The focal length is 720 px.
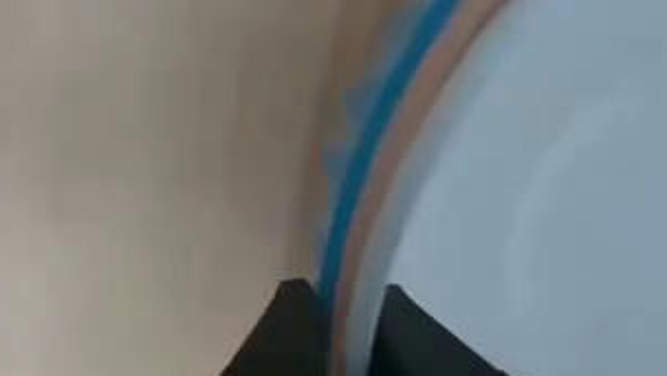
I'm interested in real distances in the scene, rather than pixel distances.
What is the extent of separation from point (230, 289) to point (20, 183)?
0.056 meters

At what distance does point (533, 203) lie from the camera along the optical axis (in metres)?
0.123

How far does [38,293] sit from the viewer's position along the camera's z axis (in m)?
0.169

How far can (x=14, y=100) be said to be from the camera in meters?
0.159

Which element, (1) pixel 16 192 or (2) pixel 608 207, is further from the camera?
(1) pixel 16 192

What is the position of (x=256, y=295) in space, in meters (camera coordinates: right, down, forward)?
(-0.020, 0.027, 0.180)

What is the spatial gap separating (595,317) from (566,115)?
1.56 inches

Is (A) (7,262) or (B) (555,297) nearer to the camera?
(B) (555,297)

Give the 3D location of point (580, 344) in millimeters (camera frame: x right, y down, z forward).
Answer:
(45, 29, 133)

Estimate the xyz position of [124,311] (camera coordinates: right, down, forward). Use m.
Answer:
(-0.052, 0.031, 0.175)

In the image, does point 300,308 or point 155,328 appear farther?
point 155,328

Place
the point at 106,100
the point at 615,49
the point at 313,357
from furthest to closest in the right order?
1. the point at 106,100
2. the point at 615,49
3. the point at 313,357

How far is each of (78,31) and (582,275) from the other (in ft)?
0.384

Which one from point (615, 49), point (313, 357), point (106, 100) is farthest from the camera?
point (106, 100)

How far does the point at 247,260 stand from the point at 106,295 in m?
0.036

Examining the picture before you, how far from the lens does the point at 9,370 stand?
0.173m

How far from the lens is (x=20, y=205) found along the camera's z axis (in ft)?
0.538

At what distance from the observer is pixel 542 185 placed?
0.123 meters

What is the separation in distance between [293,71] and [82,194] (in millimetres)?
58

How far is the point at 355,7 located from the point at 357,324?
9.9 centimetres

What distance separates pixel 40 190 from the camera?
0.164m

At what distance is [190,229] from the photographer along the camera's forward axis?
6.82 inches

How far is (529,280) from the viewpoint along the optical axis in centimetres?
12.8
